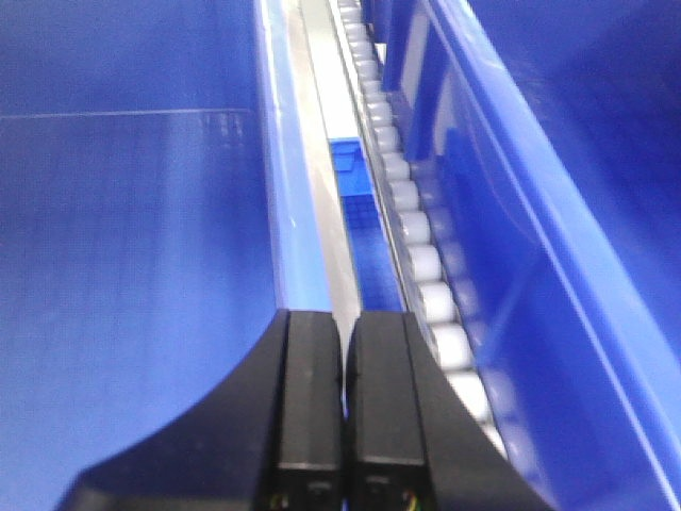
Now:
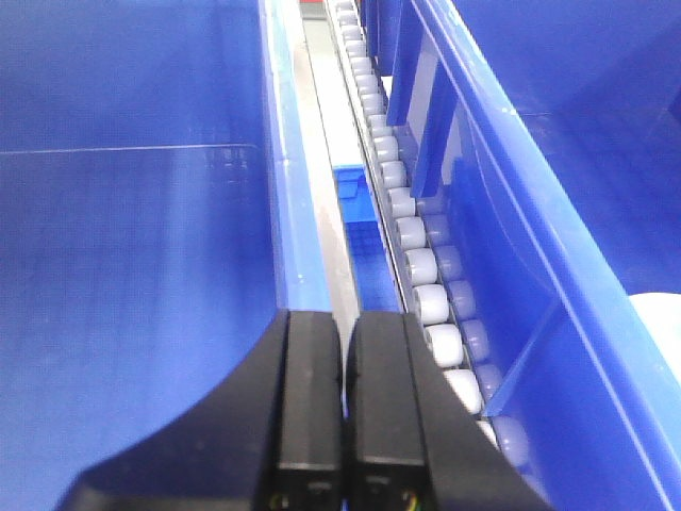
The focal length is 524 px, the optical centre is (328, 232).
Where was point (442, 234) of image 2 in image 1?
[434, 197]
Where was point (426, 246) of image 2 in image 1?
[419, 209]
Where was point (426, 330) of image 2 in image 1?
[418, 290]
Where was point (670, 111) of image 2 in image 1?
[663, 77]
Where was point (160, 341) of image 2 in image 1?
[159, 298]
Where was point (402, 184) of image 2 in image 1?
[396, 149]
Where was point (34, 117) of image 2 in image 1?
[30, 80]
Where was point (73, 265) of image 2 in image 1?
[72, 226]
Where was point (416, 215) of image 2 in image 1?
[410, 180]
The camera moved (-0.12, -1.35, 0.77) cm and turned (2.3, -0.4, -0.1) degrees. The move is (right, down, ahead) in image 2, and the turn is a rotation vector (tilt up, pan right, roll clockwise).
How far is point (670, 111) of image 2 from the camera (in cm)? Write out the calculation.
In image 1: (663, 77)
Lens distortion: small
Corrected for the turn = (663, 77) rotated by (-2.3, 0.4, 0.1) degrees = (665, 100)
Disparity in y = 100 − 111 = -11 px
Pixels from centre = 100 − 232 = -132 px
Depth = (focal length × move down − pixels from centre × move ahead) ÷ disparity = (524 × (-1.35) − (-132) × 0.77) ÷ (-11) = (-707.4 − (-101.64)) ÷ (-11) = -605.76 ÷ (-11) = 55.1 cm
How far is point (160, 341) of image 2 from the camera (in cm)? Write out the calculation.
In image 1: (159, 298)
Lens distortion: small
Corrected for the turn = (159, 298) rotated by (-2.3, 0.4, 0.1) degrees = (162, 319)
Disparity in y = 319 − 341 = -22 px
Pixels from centre = 319 − 232 = 87 px
Depth = (focal length × move down − pixels from centre × move ahead) ÷ disparity = (524 × (-1.35) − 87 × 0.77) ÷ (-22) = (-707.4 − 66.99) ÷ (-22) = -774.39 ÷ (-22) = 35.2 cm
